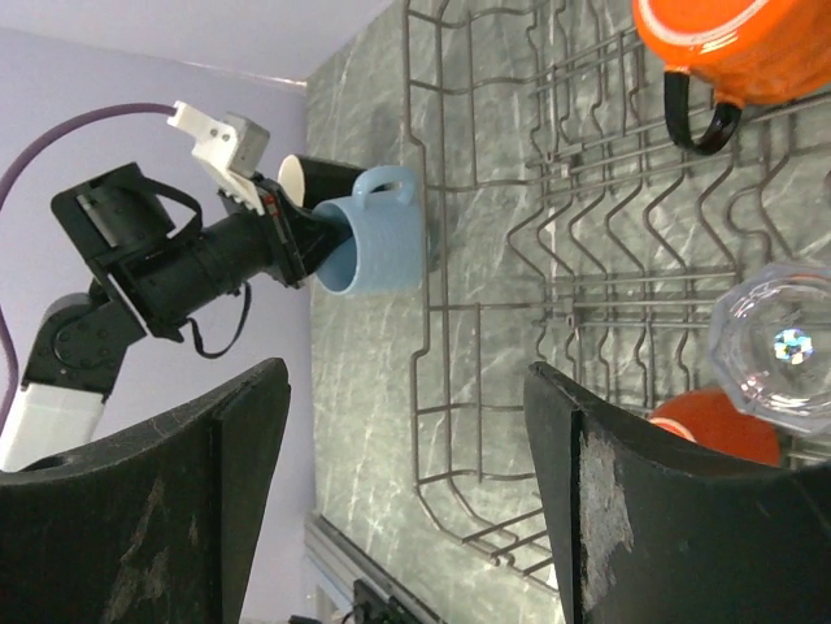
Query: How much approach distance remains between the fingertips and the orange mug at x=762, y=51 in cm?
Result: Approx. 13.7 cm.
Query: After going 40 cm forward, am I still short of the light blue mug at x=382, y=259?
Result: No.
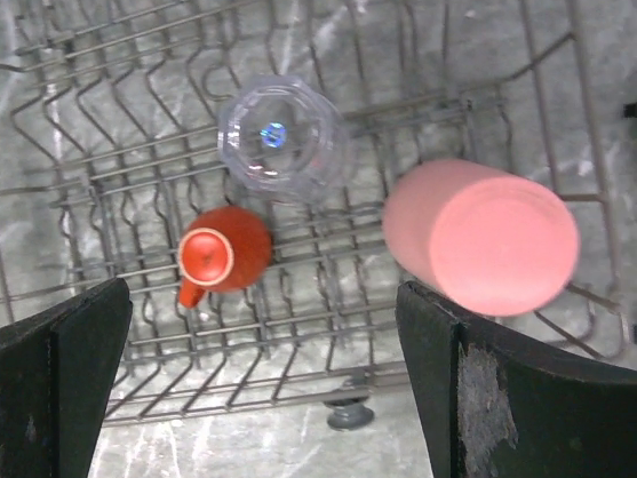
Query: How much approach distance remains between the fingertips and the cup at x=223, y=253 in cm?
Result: Approx. 9.4 cm.
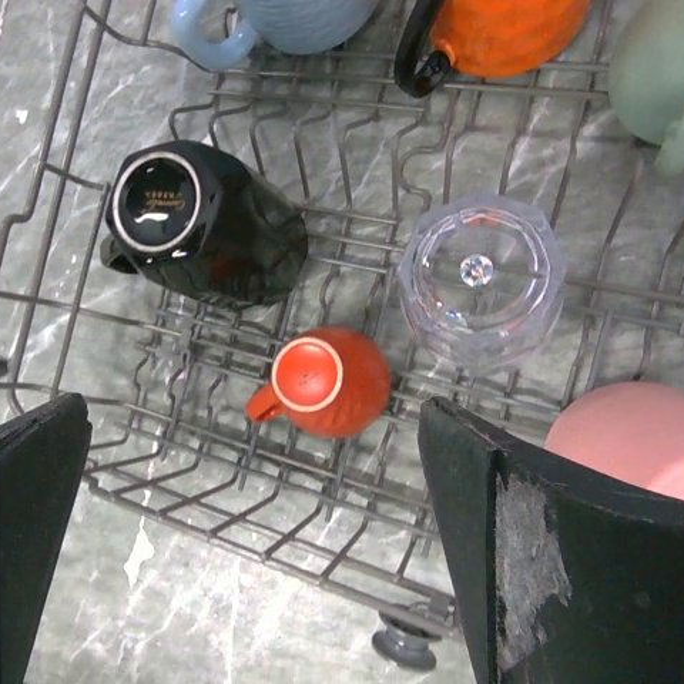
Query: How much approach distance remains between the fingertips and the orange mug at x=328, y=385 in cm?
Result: Approx. 7.8 cm.
